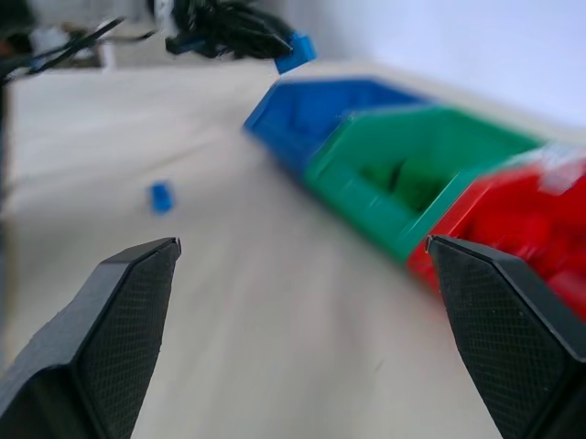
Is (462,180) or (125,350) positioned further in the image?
(462,180)

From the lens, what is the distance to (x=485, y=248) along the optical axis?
8.3cm

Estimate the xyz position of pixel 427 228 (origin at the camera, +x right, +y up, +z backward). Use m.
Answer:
(0.087, -0.006, -0.226)

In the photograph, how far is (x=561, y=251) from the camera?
0.213m

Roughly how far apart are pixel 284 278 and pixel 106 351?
182 millimetres

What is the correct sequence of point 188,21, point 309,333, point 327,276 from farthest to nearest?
point 188,21
point 327,276
point 309,333

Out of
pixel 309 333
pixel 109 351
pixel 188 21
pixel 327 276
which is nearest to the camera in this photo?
pixel 109 351

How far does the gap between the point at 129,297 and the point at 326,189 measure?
22.8 cm

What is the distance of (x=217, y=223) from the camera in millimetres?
284

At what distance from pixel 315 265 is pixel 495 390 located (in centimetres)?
18.3

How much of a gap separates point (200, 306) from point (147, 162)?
0.201 meters

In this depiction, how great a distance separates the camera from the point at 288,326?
20.8cm

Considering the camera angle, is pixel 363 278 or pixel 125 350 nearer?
pixel 125 350

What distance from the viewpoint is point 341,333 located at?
0.678ft

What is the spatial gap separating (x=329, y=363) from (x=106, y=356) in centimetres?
14.9

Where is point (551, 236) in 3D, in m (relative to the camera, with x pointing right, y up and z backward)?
(0.159, -0.011, -0.216)

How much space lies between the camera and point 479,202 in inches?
8.45

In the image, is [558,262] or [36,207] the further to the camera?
[36,207]

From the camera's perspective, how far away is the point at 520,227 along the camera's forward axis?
0.656 feet

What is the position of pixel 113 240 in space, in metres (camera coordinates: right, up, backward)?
(-0.123, -0.016, -0.255)

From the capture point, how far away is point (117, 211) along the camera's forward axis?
0.285 meters

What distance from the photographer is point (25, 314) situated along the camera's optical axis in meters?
0.196

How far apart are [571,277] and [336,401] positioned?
145 millimetres
